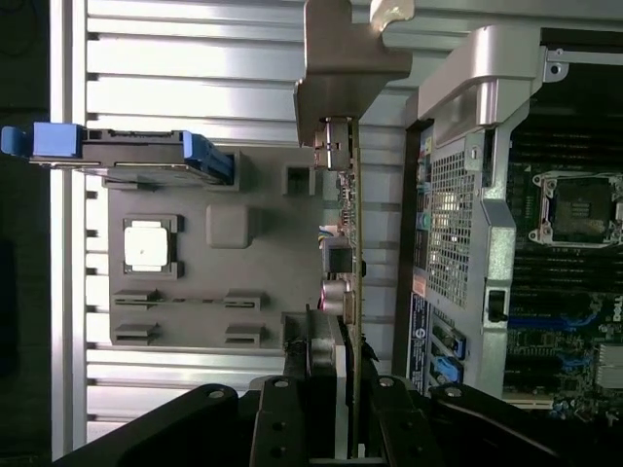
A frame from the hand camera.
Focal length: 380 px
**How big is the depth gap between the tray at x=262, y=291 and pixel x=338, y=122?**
26.8 cm

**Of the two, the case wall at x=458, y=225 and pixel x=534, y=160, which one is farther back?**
Pixel x=534, y=160

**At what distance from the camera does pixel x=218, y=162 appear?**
30.1 cm

